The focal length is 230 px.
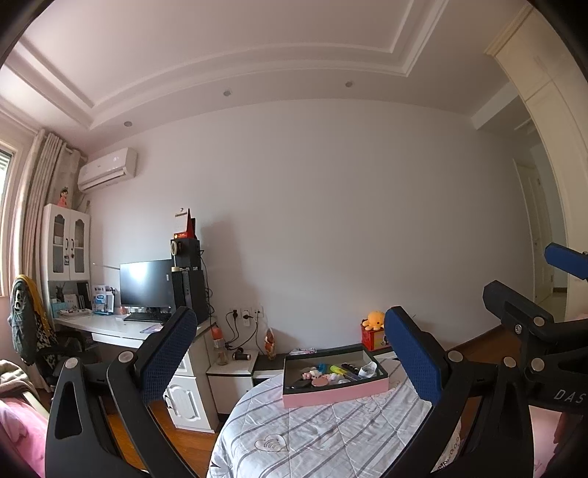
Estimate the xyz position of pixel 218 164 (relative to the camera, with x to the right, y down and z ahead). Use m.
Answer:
(-0.578, -0.639, 1.751)

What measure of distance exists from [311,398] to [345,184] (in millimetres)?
1560

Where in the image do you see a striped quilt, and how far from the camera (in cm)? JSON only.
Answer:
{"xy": [331, 434], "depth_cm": 33.5}

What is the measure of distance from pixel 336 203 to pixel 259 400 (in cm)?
146.8

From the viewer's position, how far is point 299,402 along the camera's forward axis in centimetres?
46.2

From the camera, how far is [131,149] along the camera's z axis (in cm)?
167.2

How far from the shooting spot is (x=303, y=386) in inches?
18.99

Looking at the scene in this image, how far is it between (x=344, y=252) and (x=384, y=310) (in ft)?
1.841

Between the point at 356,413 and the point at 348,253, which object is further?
the point at 348,253

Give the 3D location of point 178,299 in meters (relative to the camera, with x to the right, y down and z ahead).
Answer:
(-0.685, 0.359, 1.270)

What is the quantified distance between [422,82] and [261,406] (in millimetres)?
2494

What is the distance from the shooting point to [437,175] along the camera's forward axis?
1735mm

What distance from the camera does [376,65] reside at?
1.384 metres

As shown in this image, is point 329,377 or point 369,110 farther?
point 369,110

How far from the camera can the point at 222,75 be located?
139.1cm

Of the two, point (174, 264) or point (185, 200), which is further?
point (185, 200)

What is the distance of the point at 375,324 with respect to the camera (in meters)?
1.394

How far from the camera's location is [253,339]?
155.4 cm
